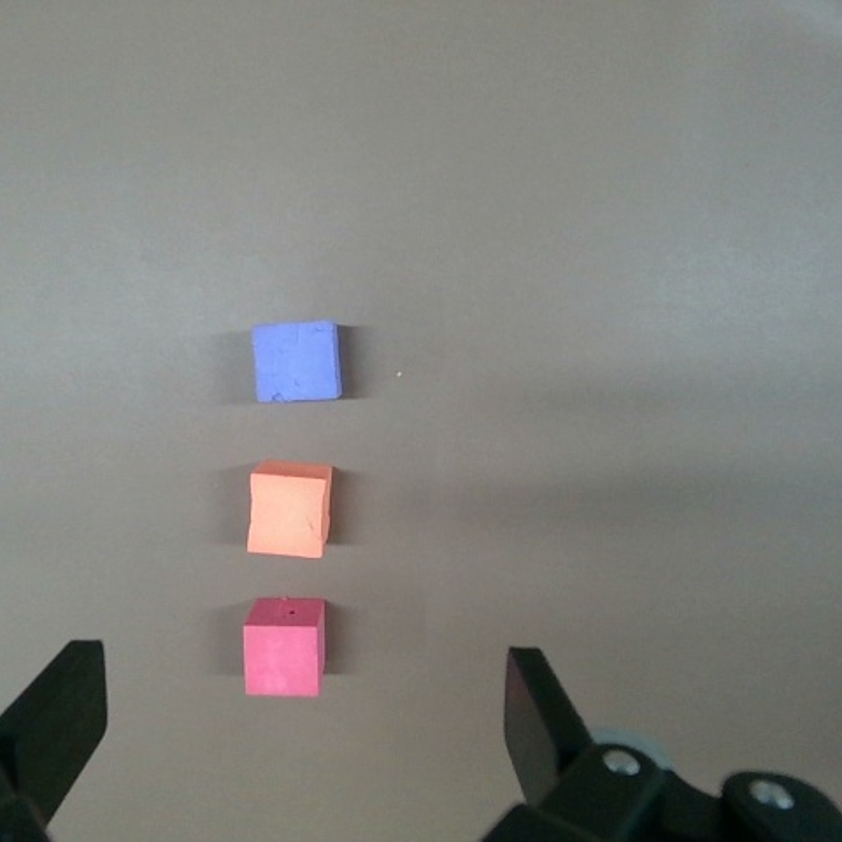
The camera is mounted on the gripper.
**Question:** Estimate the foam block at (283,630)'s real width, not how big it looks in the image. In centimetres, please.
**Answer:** Around 6 centimetres.

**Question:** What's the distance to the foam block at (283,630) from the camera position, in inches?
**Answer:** Around 21 inches.

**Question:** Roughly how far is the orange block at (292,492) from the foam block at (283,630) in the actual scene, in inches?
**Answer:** Around 4 inches.

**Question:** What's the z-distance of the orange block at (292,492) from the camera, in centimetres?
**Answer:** Around 52 centimetres.

